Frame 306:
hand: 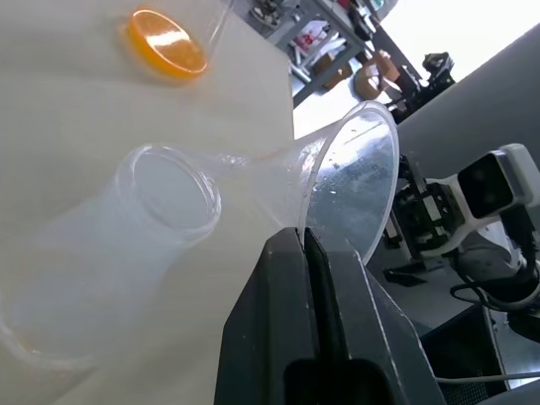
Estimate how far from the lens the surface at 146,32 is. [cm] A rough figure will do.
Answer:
38
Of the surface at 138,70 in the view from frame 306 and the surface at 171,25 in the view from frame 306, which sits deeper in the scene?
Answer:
surface at 171,25 in the view from frame 306
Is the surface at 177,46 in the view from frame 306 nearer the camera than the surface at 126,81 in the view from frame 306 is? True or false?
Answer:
False
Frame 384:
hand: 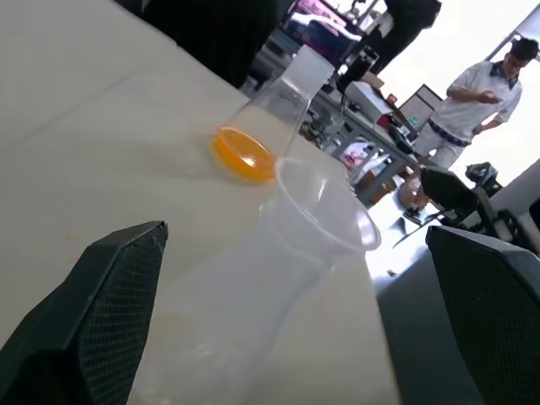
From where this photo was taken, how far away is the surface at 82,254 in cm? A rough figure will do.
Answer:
7
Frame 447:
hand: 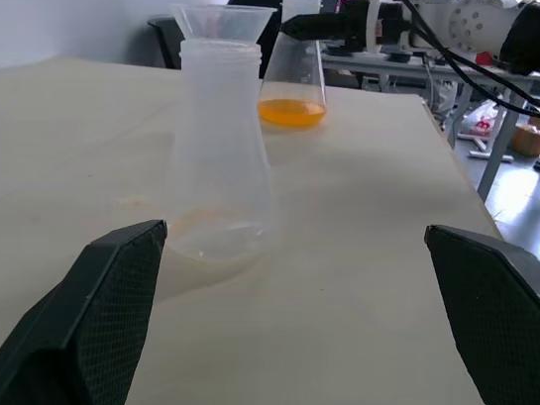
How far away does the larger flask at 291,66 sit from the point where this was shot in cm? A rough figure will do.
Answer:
44
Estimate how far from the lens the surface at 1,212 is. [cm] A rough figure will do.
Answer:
29
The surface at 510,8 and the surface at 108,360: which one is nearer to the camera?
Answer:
surface at 108,360
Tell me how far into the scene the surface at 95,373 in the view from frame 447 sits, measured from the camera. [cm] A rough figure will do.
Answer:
6
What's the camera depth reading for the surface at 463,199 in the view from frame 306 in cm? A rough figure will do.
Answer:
29
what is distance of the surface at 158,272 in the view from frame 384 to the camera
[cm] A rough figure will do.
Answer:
10
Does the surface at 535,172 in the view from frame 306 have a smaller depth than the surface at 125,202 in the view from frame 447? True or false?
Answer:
True
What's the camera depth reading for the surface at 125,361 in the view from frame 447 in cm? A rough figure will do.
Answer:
7
